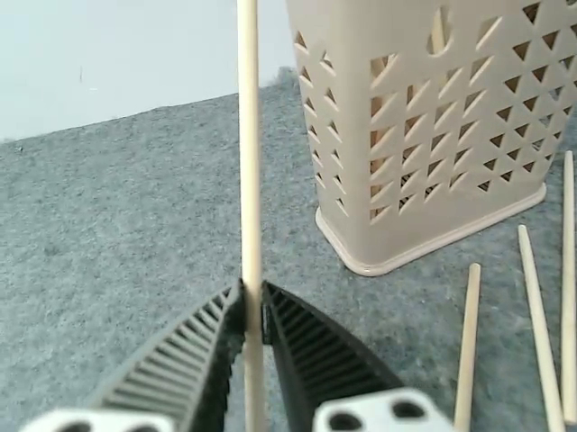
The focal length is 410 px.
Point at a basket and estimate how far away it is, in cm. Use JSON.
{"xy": [433, 117], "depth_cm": 18.5}
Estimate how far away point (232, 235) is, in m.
0.280
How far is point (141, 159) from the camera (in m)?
0.368
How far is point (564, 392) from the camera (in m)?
0.181
